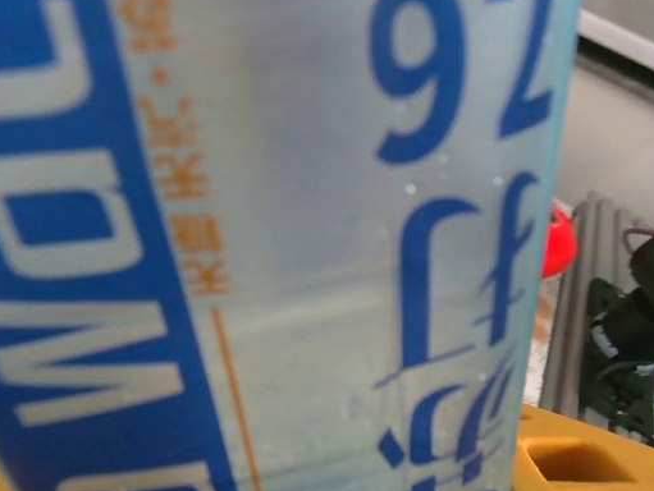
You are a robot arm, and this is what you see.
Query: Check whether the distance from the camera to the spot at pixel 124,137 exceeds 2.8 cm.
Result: Yes
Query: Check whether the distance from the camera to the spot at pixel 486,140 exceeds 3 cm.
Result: Yes
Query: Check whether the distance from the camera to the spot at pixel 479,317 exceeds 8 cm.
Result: No
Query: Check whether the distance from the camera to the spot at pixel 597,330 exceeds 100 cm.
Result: No
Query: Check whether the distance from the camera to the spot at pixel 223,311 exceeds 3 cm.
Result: Yes
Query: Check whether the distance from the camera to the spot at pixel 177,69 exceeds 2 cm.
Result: Yes
